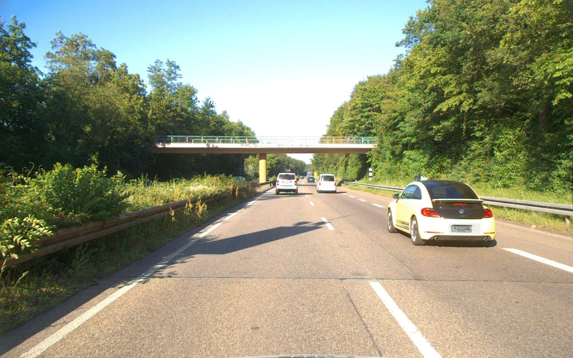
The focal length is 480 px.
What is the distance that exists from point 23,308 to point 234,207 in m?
18.0

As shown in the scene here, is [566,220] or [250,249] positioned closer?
[250,249]

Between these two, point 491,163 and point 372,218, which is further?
point 491,163

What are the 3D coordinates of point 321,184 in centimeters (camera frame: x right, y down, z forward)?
(282, 79, 4515)

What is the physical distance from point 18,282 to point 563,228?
14129 millimetres

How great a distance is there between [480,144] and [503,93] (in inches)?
205

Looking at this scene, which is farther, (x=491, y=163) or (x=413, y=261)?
(x=491, y=163)

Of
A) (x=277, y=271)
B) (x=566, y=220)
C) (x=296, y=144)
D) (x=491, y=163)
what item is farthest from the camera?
(x=296, y=144)

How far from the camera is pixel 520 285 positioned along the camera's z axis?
22.7 feet

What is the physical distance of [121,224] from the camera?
9328 millimetres

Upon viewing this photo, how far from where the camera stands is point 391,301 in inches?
237

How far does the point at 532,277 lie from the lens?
7608 millimetres

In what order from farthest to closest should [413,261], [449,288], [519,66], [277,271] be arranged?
[519,66] > [413,261] > [277,271] > [449,288]

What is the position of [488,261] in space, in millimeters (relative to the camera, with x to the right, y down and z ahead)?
(3681, 1520, 9002)

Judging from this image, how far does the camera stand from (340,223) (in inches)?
620

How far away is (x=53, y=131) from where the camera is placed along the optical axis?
3787cm

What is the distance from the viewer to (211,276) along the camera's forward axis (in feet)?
24.2

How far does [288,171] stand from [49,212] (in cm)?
3255

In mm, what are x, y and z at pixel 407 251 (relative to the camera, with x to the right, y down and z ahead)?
(2421, 1487, 10042)

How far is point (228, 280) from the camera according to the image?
714cm

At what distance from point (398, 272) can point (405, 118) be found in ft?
106

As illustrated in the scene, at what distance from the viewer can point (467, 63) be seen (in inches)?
976

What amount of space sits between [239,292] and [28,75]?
31.0 m
